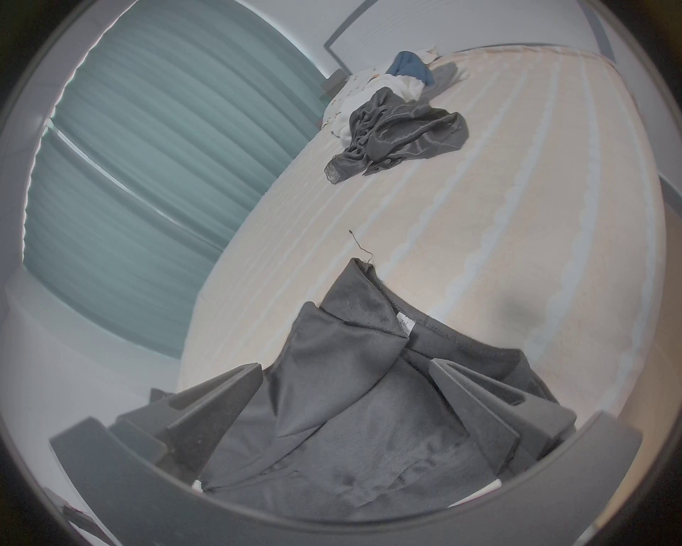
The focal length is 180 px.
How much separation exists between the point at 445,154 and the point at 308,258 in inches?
11.16

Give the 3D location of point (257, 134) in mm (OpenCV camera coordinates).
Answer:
(-653, -1092, 1163)

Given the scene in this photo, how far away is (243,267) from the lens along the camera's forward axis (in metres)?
0.622

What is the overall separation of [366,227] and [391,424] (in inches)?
9.33

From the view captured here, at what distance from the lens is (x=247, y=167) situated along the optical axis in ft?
4.122

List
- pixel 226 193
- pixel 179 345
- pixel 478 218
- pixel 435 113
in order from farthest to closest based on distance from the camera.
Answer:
pixel 179 345 > pixel 226 193 > pixel 435 113 > pixel 478 218

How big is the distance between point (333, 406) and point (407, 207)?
24.7 cm

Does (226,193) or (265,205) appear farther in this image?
(226,193)

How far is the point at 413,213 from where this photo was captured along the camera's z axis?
21.6 centimetres

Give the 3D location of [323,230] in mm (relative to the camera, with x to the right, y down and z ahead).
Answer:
(-32, -81, 342)

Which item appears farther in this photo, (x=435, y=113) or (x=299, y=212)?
(x=299, y=212)

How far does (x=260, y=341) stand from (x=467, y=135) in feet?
1.598

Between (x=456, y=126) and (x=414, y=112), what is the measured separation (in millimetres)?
70

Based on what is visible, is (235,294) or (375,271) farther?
(235,294)

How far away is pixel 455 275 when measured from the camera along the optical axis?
0.151 m

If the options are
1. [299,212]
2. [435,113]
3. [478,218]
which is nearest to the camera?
[478,218]

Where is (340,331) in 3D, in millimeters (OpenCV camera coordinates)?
(0, 65, 199)

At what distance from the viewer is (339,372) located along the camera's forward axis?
0.575 feet

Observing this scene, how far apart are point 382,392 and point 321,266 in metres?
0.201

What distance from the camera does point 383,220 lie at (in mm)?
248

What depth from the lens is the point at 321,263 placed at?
0.974ft

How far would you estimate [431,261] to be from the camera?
0.570ft

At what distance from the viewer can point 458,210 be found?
0.175 metres
